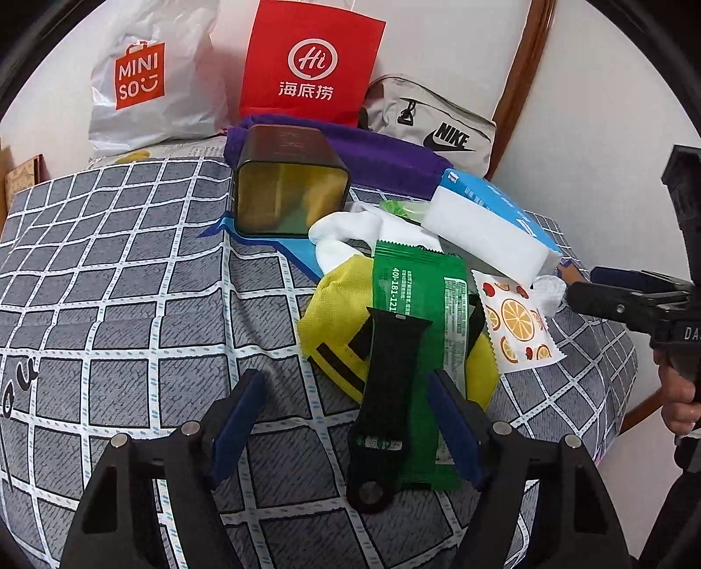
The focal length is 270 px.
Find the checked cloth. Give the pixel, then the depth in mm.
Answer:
[131,307], 119 mm

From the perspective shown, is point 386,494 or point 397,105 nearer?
point 386,494

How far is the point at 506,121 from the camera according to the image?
22.73 inches

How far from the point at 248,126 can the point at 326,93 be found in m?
0.187

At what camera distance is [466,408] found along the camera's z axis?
7.9 centimetres

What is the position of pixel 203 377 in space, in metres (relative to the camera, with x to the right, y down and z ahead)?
(-0.064, 0.033, 0.106)

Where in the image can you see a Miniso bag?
(148,88)

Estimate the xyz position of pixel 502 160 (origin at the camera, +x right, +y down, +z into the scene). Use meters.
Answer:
(0.504, -0.462, 0.668)

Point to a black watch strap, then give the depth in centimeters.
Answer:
[390, 385], 11.1 centimeters

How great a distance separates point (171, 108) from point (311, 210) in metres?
0.321

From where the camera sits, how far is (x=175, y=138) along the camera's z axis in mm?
311

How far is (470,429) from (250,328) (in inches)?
4.39

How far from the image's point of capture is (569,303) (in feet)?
0.396

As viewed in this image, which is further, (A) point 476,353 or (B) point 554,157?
(B) point 554,157

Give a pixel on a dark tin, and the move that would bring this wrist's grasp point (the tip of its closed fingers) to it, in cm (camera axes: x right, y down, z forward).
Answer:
(288, 193), offset (-3.9, -11.2, 4.3)

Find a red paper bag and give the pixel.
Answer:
[306, 66]

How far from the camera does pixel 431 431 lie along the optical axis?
105 mm

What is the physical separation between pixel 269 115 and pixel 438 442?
0.508 meters

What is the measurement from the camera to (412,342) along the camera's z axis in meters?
0.119

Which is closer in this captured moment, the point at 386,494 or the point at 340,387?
the point at 386,494

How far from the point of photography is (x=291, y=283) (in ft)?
0.539

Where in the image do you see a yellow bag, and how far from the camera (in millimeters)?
(337, 315), 124 millimeters

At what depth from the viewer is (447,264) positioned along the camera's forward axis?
14.1 centimetres
